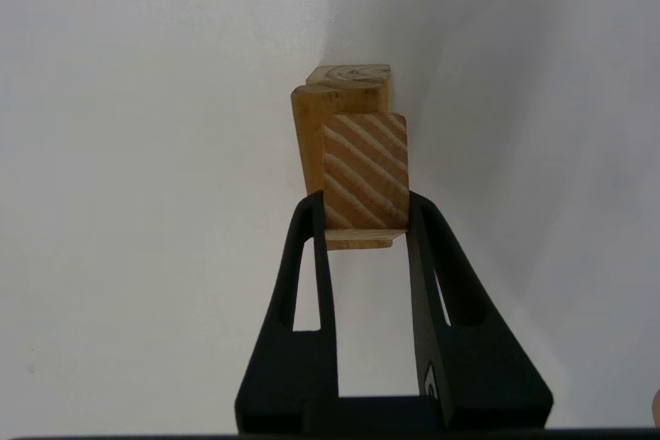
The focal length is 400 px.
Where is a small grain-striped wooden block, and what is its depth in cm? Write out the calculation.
Pixel: (365, 143)
Endpoints: (366, 113), (366, 229)
Span in pixels = 229 - 113 = 116 px
Real span ~ 3.2 cm
Depth = focal length * real span / span in pixels = 400 * 3.2 / 116 = 11.0 cm
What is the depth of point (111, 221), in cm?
21.3
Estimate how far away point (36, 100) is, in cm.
18.1
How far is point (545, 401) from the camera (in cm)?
6.5
